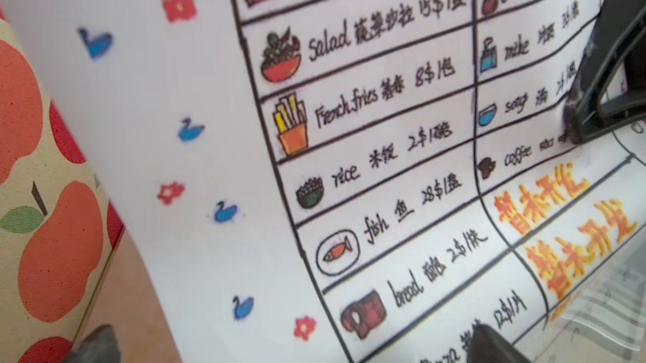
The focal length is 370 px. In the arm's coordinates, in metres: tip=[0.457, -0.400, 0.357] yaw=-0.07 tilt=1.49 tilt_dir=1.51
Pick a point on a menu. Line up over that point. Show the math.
Menu: at (299, 1)
Where the gripper would land: (298, 357)
Error right in the picture ≈ 0.010 m
Error up in the picture ≈ 0.030 m
Picture right, in the arm's axes = (cos(yaw), sin(yaw)) = (cos(-0.07), sin(-0.07)) = (0.998, -0.070)
Picture up, in the arm's axes = (-sin(yaw), cos(yaw)) = (0.070, 0.998)
Move = error right × picture right + error up × picture up = 0.010 × (0.998, -0.070) + 0.030 × (0.070, 0.998) = (0.012, 0.029) m
Target = tip + move = (0.457, -0.400) + (0.012, 0.029) = (0.469, -0.371) m
Length of the move = √(0.012² + 0.029²) = 0.031 m
Lined up before the move (within 0.02 m)? 0.031 ≥ 0.02, so no
